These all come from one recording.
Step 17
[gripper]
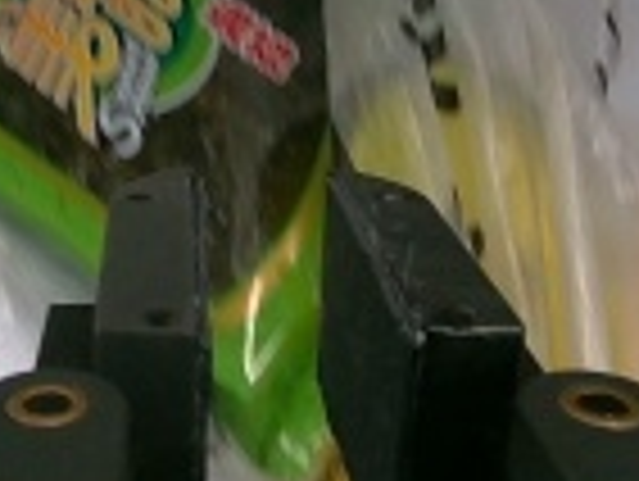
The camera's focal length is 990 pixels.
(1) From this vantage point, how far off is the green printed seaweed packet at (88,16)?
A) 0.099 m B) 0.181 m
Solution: B) 0.181 m
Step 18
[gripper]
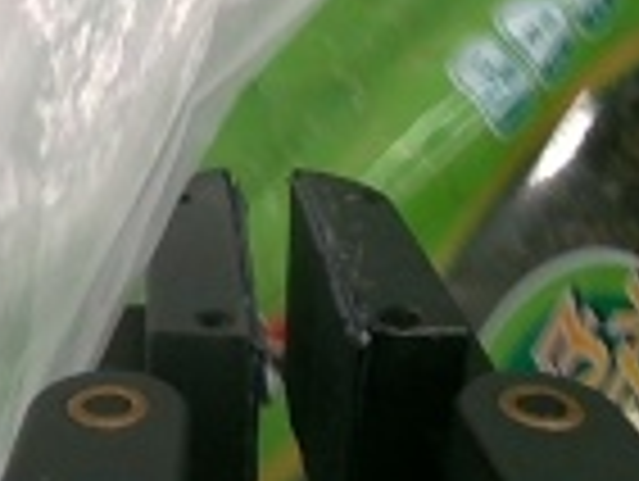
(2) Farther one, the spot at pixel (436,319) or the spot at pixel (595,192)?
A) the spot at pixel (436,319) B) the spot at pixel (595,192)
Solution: B) the spot at pixel (595,192)
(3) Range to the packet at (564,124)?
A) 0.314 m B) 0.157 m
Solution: B) 0.157 m
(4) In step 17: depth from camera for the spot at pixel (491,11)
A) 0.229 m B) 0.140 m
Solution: A) 0.229 m
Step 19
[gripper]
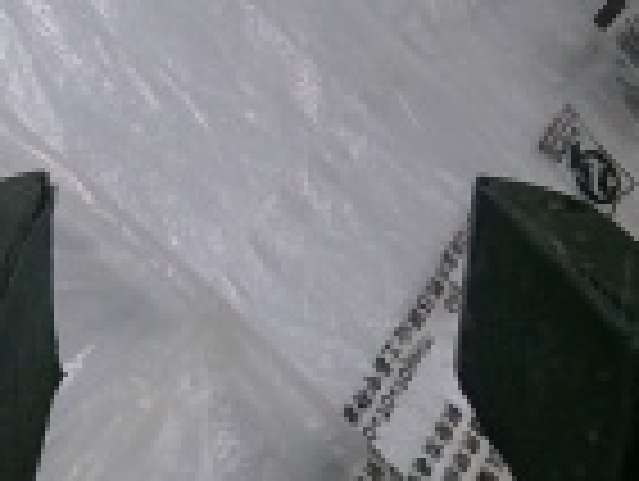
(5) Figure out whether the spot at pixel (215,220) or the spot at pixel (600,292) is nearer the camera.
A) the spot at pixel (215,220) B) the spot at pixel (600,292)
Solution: B) the spot at pixel (600,292)
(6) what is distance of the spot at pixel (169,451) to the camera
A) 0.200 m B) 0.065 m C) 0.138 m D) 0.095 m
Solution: C) 0.138 m
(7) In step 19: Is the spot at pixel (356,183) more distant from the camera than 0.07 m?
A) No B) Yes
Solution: B) Yes
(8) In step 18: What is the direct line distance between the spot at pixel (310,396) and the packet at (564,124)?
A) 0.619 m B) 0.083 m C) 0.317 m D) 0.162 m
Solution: B) 0.083 m
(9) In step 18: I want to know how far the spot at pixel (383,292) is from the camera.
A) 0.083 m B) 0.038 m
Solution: A) 0.083 m
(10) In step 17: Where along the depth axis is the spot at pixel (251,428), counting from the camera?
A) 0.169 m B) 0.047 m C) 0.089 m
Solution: A) 0.169 m
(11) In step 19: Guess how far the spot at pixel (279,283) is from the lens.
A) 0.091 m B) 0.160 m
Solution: B) 0.160 m
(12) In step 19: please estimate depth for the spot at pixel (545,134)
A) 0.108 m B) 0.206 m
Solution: B) 0.206 m
